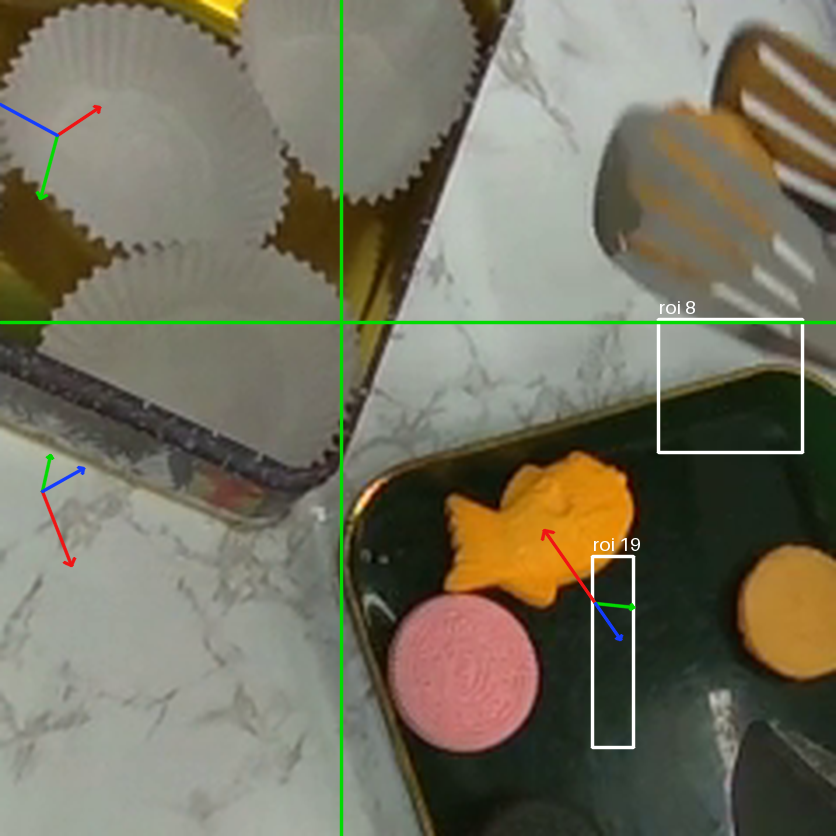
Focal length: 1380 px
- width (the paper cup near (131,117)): 0.07 m
